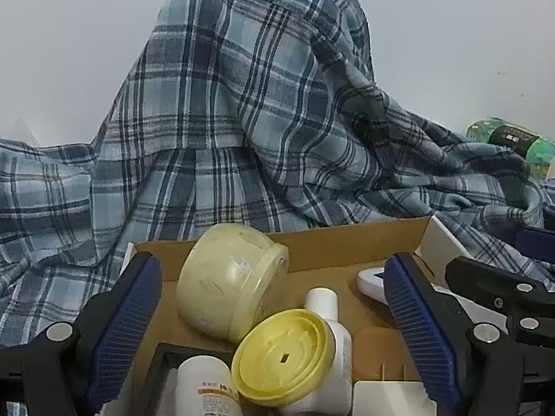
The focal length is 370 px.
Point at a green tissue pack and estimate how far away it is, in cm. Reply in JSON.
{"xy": [513, 139], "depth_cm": 42.2}
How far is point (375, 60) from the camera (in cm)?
46.1
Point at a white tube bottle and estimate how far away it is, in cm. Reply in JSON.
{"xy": [340, 373], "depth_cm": 16.3}
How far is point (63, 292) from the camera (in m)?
0.223
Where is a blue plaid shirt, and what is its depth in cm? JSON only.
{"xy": [248, 112], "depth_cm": 26.8}
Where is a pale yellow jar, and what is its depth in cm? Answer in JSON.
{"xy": [227, 280], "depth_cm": 19.2}
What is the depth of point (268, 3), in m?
0.259
